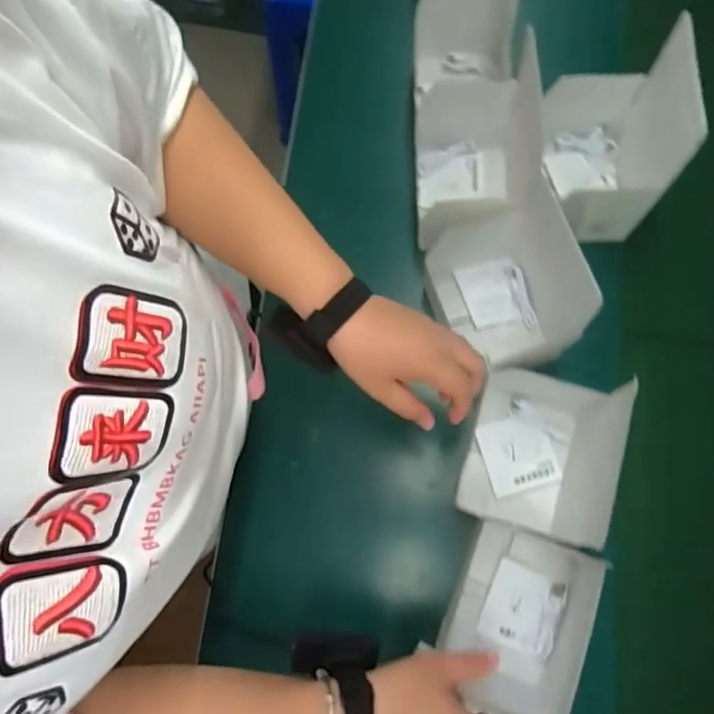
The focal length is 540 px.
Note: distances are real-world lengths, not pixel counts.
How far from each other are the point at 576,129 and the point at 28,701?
730 mm

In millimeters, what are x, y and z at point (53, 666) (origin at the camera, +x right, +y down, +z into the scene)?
(-126, 131, 237)

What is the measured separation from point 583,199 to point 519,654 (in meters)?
0.485

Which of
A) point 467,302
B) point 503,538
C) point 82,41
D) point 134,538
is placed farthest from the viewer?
point 467,302

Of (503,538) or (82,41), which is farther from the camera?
(503,538)

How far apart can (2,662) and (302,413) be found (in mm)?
439

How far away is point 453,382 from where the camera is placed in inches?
16.98

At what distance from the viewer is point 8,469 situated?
20.4 centimetres

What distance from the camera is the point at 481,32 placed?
721 mm

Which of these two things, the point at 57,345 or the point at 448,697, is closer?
the point at 57,345

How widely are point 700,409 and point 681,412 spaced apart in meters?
0.022

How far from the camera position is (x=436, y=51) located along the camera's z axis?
0.754m

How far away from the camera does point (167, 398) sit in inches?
10.36

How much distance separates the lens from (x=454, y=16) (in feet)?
2.438

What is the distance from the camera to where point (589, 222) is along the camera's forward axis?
0.627 meters

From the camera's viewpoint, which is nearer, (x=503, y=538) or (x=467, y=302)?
(x=503, y=538)

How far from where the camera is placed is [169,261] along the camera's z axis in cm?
26.8

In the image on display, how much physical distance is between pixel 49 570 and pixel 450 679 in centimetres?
32.7

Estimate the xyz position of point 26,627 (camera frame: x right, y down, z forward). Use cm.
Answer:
(-13.1, 10.8, 22.6)

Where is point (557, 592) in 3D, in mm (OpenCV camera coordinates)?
(213, 248, 551)

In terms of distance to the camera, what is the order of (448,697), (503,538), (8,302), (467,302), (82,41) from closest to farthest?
(8,302), (82,41), (448,697), (503,538), (467,302)

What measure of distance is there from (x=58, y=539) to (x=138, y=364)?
0.083 metres

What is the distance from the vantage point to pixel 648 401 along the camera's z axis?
26.56 inches
